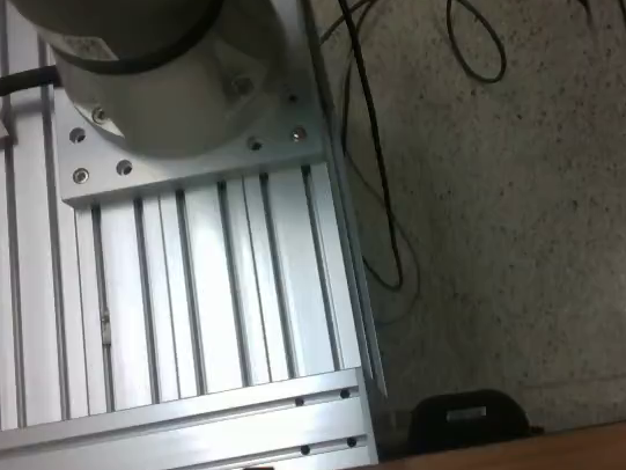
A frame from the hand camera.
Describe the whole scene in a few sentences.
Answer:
A slotted silver metal platform fills the left side, with a rounded grey piece of equipment bolted to a plate on top of it. To the right is a speckled floor with dark cables lying across it. A black object and a brown edge are visible near the bottom right.
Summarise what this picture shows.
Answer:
It shows a view down onto a grooved metal surface with a bolted-down machine base, beside a speckled floor with loose cables.
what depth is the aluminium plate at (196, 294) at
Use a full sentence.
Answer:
By my estimate, the aluminium plate at (196, 294) is 0.48 m from the camera.
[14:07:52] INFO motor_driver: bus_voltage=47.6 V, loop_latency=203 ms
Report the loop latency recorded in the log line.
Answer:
The loop latency was 203 ms.
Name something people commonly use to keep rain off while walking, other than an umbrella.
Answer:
A raincoat
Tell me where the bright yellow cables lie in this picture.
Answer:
The cables are black, on the floor.
